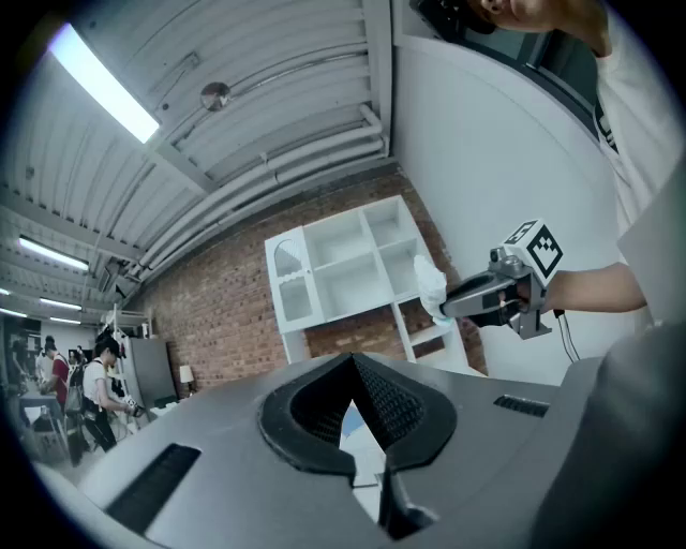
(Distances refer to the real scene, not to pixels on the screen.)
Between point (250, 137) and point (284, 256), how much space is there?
1.216 m

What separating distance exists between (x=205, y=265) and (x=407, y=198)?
89.51 inches

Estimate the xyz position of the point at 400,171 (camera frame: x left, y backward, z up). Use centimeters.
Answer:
(-54.0, -142.3, 102.9)

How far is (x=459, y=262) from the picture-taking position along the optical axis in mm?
1085

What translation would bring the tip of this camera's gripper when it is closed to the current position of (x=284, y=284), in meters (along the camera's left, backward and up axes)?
(0.401, -0.879, -0.018)

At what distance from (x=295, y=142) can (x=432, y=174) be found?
129.3cm

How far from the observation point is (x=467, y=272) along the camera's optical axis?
1013 mm

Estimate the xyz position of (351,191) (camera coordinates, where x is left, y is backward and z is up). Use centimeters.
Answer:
(-4.4, -143.7, 77.9)

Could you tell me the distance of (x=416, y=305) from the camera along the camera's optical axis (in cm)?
112.6

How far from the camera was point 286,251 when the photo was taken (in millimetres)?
1044

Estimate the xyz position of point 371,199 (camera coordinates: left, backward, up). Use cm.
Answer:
(-22.7, -138.6, 66.8)

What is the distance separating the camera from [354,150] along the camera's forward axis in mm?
1182

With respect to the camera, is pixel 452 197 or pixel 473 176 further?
pixel 452 197

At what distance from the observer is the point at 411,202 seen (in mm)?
1329

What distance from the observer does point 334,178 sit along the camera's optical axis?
150.3 centimetres

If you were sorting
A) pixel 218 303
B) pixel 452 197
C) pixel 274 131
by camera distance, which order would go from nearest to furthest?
pixel 452 197 < pixel 274 131 < pixel 218 303

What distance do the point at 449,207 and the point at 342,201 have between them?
90.6cm

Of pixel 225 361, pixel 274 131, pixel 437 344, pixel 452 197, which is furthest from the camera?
pixel 225 361

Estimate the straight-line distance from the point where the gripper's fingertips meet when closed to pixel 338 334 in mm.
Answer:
1144

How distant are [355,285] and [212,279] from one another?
1541mm

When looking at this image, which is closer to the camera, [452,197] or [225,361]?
[452,197]

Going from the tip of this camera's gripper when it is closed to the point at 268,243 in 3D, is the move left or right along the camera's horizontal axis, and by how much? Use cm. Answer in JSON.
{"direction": "left", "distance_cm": 55.6}

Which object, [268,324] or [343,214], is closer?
[343,214]

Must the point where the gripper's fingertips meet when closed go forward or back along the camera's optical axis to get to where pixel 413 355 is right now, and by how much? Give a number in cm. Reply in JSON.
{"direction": "forward", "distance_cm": 68.4}

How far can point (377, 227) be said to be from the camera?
48.78 inches

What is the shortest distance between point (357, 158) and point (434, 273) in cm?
154.7

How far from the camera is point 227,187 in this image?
112.6 cm
